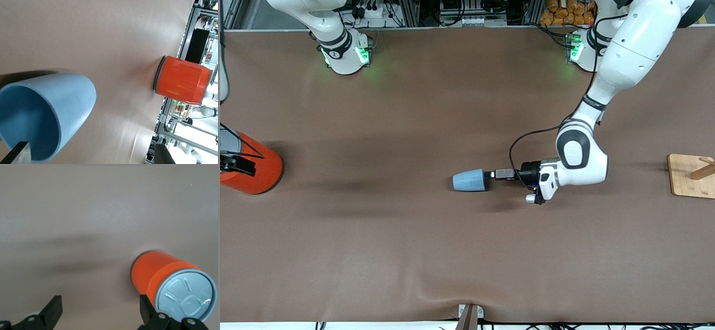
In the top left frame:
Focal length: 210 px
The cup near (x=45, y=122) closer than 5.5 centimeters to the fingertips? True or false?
false
